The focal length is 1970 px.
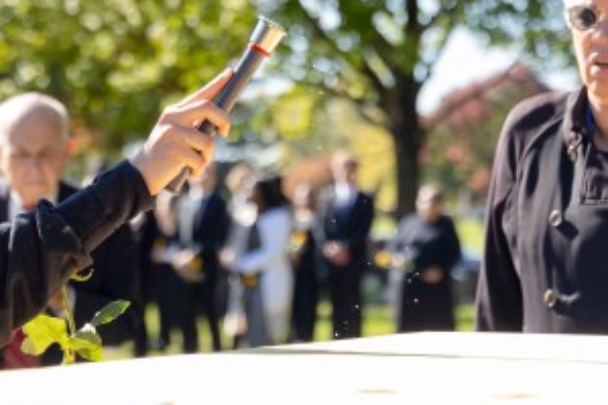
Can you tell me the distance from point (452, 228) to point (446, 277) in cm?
68

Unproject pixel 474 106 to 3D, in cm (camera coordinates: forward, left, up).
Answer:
(3717, -323, 181)

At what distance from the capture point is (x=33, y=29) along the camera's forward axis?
30.1m

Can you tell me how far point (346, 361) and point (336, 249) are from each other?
1731 centimetres

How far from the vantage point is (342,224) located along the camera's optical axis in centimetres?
2048

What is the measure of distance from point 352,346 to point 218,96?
0.60 meters

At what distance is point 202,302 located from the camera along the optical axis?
2223cm

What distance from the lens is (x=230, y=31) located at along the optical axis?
93.3 ft

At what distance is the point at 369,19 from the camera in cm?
2727

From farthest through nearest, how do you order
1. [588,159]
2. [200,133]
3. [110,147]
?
[110,147] > [588,159] > [200,133]

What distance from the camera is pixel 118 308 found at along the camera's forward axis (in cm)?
369

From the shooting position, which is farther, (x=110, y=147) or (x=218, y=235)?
(x=110, y=147)

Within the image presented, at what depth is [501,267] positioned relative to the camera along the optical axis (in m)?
4.98

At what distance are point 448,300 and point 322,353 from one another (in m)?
17.0

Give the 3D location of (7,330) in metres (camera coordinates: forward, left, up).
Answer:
(2.84, 0.43, -0.19)

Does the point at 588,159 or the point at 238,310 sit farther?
the point at 238,310

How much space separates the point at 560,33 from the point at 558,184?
22.2 m

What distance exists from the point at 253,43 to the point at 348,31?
968 inches

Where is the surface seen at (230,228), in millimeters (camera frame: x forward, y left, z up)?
(23239, 866, -313)

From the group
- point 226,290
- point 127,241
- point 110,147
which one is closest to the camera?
point 127,241

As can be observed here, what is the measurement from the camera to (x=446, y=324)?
791 inches

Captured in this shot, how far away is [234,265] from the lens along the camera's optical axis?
20685mm

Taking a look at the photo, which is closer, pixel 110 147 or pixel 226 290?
pixel 226 290
